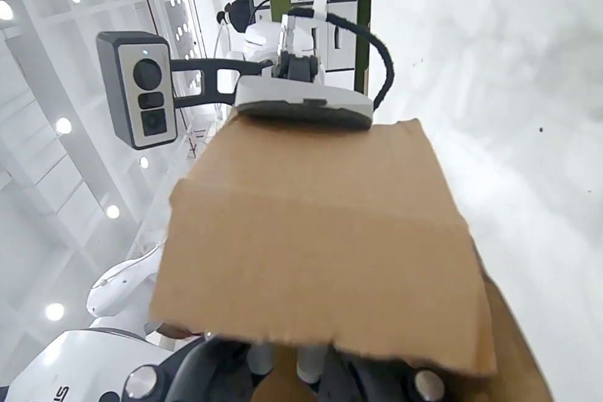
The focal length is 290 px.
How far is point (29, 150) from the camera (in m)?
3.669
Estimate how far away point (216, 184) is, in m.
0.082
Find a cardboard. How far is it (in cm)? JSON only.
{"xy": [303, 233], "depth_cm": 7.6}
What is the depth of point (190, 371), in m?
0.066
